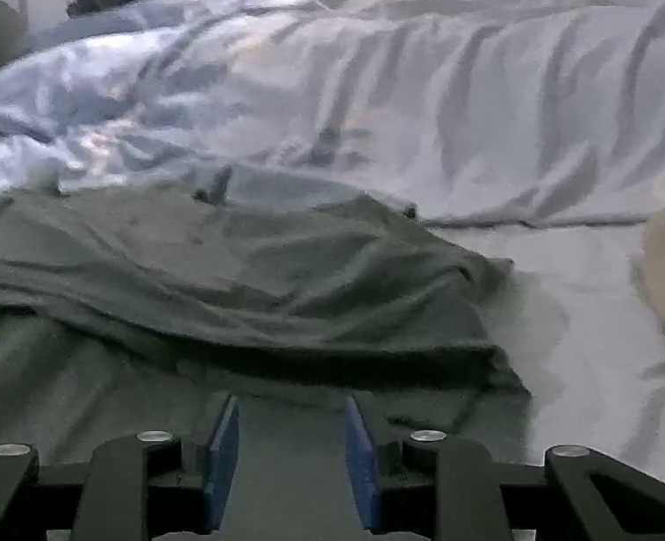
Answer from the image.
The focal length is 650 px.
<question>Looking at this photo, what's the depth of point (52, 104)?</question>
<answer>approx. 109.7 cm</answer>
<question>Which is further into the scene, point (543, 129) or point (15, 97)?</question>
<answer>point (15, 97)</answer>
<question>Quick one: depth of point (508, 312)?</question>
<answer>approx. 46.9 cm</answer>
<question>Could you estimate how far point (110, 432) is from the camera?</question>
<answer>approx. 33.5 cm</answer>
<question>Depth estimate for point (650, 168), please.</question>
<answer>approx. 70.6 cm</answer>
